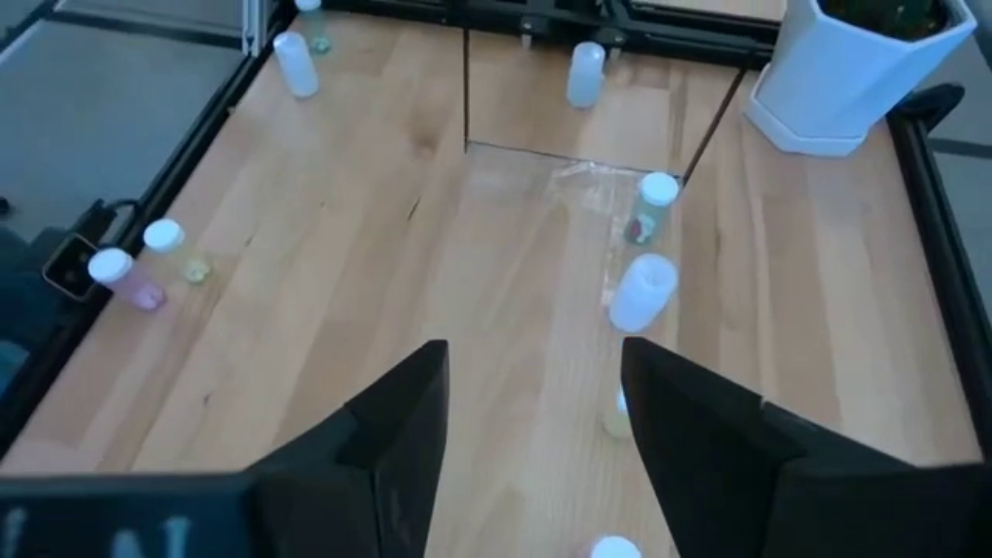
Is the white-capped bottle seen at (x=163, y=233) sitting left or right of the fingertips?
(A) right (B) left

B

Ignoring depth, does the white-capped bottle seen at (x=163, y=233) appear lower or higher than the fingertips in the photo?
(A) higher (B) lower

A

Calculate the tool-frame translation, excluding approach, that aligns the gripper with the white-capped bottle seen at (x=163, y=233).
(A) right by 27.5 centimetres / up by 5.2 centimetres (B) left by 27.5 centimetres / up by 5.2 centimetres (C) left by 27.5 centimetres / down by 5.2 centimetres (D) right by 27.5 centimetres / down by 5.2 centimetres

C

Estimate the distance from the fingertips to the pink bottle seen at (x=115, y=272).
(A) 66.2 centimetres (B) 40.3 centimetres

B

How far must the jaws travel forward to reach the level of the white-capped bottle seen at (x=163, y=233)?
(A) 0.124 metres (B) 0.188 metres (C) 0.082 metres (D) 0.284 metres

D

